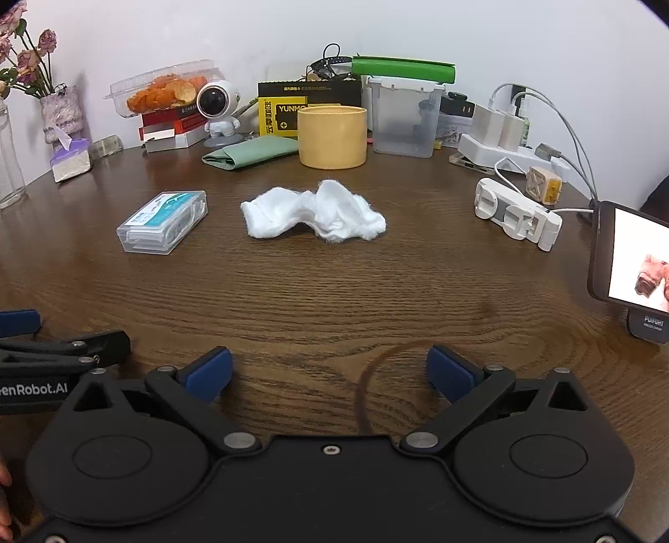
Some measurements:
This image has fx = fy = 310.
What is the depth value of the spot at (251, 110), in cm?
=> roughly 59.5 cm
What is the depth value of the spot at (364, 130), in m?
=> roughly 0.386 m
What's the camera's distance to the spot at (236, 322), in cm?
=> roughly 18.1 cm
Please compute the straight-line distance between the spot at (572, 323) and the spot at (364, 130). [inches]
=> roughly 13.3 in
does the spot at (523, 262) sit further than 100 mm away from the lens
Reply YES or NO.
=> YES
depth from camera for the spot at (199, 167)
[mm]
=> roughly 437 mm
